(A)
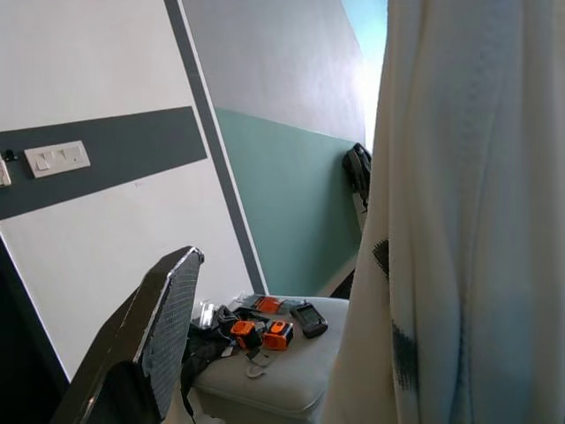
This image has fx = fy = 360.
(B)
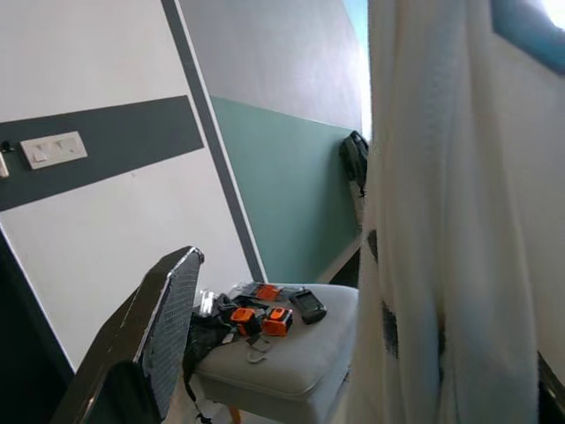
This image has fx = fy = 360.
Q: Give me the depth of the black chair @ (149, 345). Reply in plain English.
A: Depth: 2.8 inches.
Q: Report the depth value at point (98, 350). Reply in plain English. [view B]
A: Around 2.8 inches.
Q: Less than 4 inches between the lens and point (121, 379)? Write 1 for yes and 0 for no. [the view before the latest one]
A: 1
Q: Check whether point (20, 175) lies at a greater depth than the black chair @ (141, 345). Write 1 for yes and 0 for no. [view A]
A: 1
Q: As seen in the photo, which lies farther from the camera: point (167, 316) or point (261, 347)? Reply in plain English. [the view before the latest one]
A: Point (261, 347) lies farther out.
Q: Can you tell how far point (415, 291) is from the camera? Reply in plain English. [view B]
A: It's about 2.7 inches away.
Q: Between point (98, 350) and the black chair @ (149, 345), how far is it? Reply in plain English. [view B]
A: Best guess: 0.4 inches.
